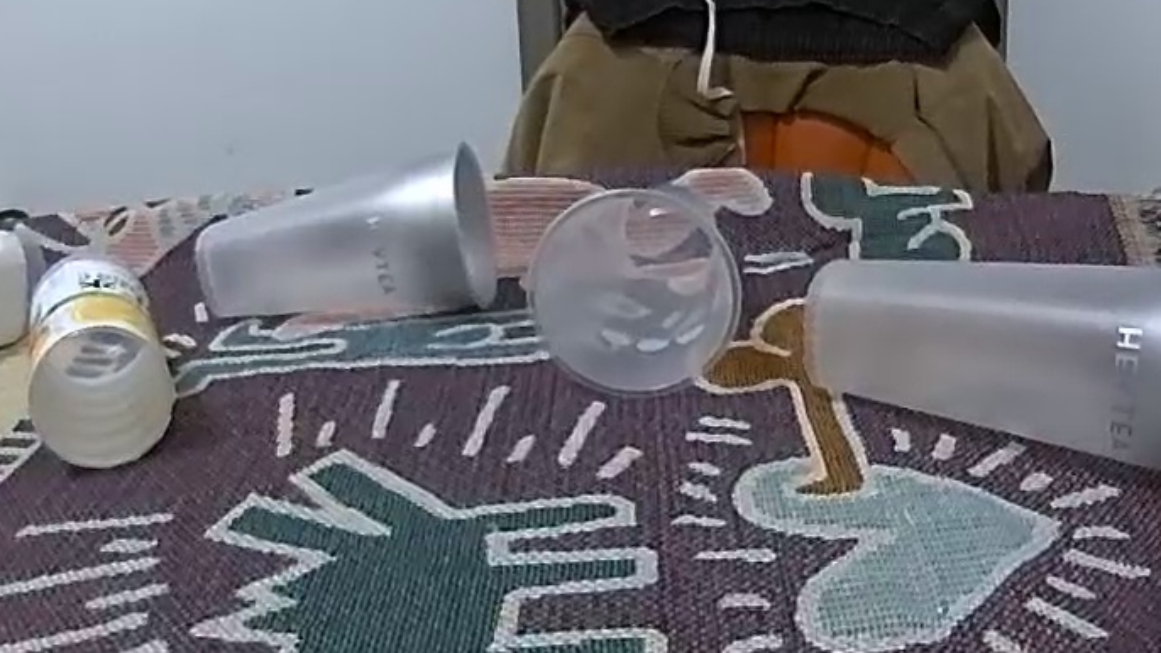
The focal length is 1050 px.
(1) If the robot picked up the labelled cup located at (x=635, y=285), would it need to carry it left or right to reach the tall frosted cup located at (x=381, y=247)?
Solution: left
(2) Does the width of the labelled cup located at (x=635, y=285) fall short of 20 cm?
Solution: yes
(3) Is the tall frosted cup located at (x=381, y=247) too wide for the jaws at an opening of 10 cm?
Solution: no
